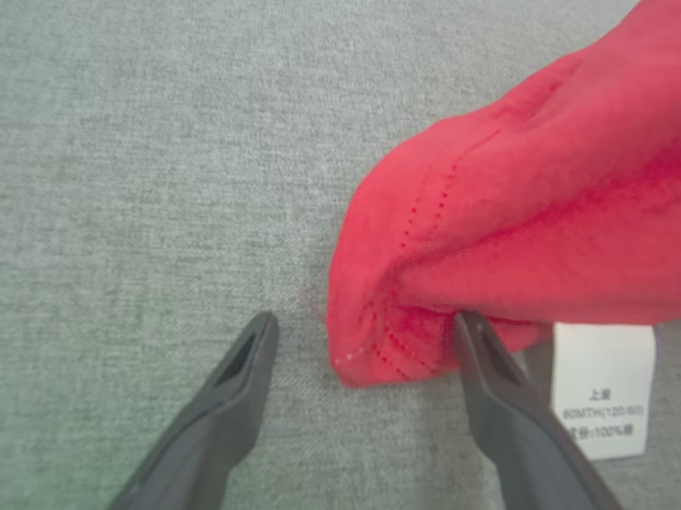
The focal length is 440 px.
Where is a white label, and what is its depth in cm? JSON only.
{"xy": [605, 352], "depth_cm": 10.8}
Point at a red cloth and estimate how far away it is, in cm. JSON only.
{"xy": [658, 191], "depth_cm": 11.1}
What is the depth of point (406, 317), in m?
0.10
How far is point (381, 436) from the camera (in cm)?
10.0
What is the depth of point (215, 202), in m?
0.11
